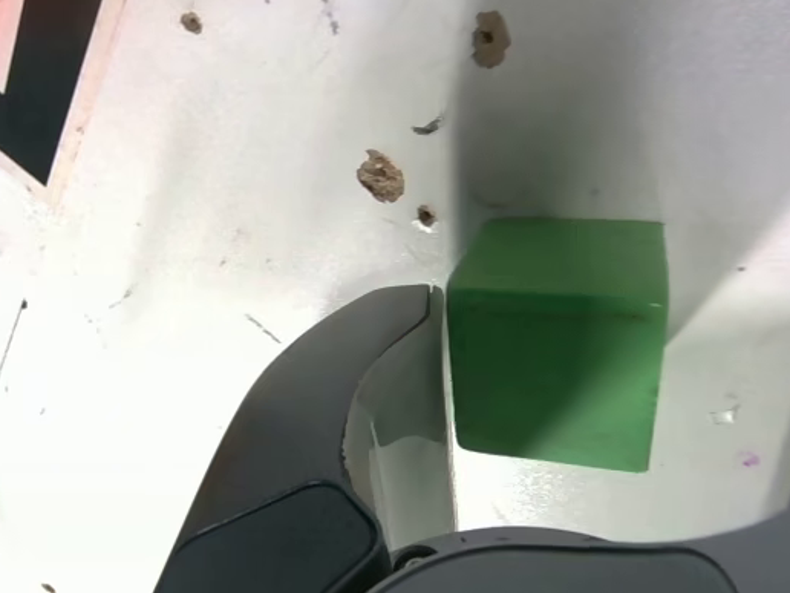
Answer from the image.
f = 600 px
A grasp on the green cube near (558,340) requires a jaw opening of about 4 cm.
